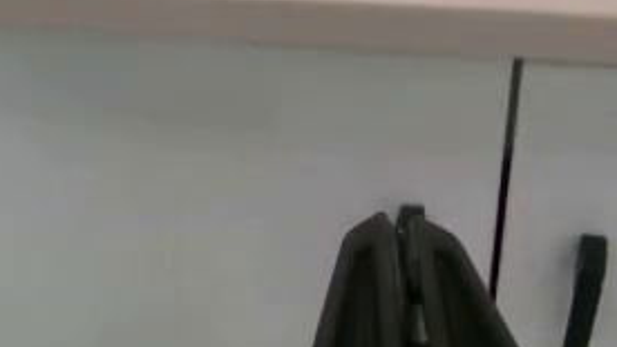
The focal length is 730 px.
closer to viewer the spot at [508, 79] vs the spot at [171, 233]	spot at [508, 79]
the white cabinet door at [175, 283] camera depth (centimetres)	39
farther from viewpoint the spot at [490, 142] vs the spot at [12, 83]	spot at [12, 83]
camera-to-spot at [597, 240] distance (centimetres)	28
